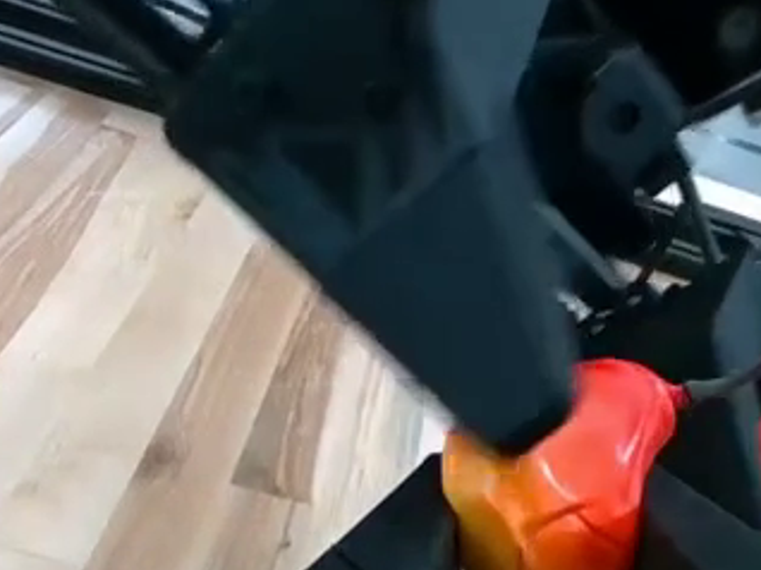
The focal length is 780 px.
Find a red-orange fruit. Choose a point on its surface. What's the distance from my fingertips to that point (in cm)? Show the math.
Where the fingertips would meet: at (538, 487), depth ≈ 10.9 cm
Red-orange fruit: at (551, 494), depth ≈ 8.5 cm
Forward = object depth − fingertip depth = 8.5 − 10.9 = -2.4 cm
Right of the fingertips ≈ -0.1 cm
Down from the fingertips ≈ -0.3 cm
Straight-line distance = √(forward² + right² + down²) = √((-2.4)² + (-0.1)² + (-0.3)²) = 2.4 cm
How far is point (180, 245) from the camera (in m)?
0.484
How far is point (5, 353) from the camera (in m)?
0.393
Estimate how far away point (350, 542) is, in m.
0.077
